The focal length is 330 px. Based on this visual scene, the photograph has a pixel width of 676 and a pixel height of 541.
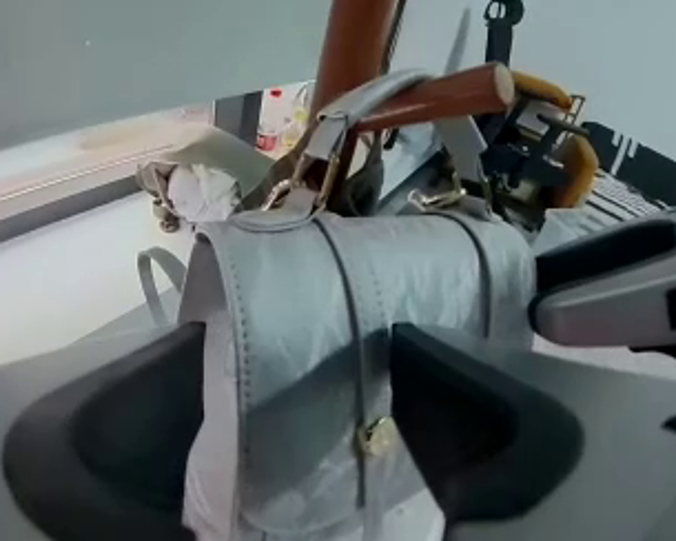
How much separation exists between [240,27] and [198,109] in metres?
0.345

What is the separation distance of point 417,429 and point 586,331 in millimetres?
104

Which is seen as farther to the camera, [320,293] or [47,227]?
[47,227]

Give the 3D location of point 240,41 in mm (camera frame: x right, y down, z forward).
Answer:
(-206, -483, 576)

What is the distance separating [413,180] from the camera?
1.966 meters

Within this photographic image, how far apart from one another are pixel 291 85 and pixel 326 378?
3.035ft

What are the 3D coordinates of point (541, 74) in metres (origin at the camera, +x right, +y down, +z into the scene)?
(1.407, -1.192, 1.802)

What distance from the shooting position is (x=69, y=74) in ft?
1.107

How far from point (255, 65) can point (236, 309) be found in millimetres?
767

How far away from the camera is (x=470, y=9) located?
1260 millimetres

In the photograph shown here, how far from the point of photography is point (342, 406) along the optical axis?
10.7 centimetres

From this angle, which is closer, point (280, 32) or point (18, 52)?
point (18, 52)

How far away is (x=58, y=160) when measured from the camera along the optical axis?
59.9 centimetres

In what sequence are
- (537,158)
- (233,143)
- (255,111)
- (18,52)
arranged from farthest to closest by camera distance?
1. (537,158)
2. (255,111)
3. (233,143)
4. (18,52)

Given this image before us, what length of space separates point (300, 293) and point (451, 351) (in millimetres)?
43

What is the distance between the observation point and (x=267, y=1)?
560 mm

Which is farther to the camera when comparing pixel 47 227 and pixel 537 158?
pixel 537 158

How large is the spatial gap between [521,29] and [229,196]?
7.502ft

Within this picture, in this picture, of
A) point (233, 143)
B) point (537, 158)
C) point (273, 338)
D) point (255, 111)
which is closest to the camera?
point (273, 338)

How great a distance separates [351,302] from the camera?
10.2 cm

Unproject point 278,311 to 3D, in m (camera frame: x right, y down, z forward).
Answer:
(-0.016, 0.012, 0.095)

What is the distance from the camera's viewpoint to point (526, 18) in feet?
5.376

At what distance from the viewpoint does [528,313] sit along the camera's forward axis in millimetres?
147
